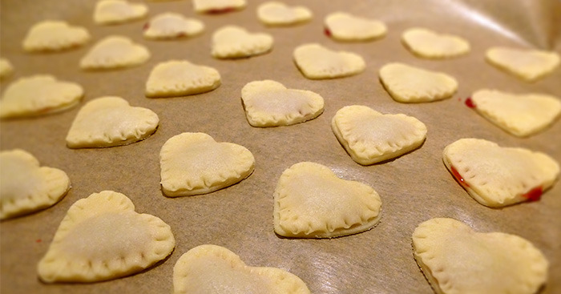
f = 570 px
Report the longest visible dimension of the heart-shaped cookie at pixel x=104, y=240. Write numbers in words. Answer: Two inches.
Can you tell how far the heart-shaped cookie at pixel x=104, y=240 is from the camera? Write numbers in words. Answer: Nine inches.
